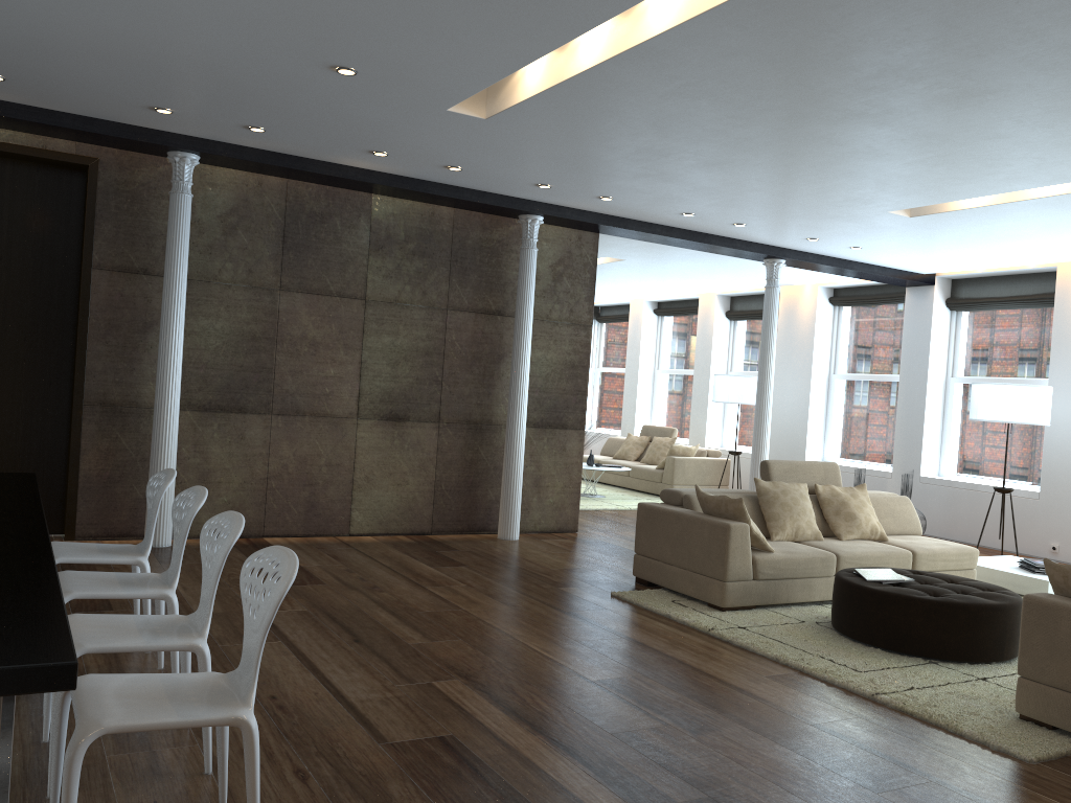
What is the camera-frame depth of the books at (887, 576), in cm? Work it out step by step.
Edges: (854, 569), (914, 582)
True size across the view ≈ 37.3 cm
Size in pixels = sqrt((914 - 854)^2 + (582 - 569)^2) = 61 px
Focal length ≈ 930 px
Distance = focal length * true size / size in pixels = 930 * 37.3 / 61 = 568.7 cm
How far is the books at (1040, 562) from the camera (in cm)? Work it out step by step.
Edges: (1021, 557), (1057, 562)
True size across the view ≈ 29.4 cm
Size in pixels = sqrt((1057 - 1021)^2 + (562 - 557)^2) = 36 px
Distance = focal length * true size / size in pixels = 930 * 29.4 / 36 = 759.5 cm
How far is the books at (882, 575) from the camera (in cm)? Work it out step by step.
Edges: (862, 577), (910, 577)
True size across the view ≈ 29.3 cm
Size in pixels = 910 - 862 = 48 px
Distance = focal length * true size / size in pixels = 930 * 29.3 / 48 = 567.7 cm
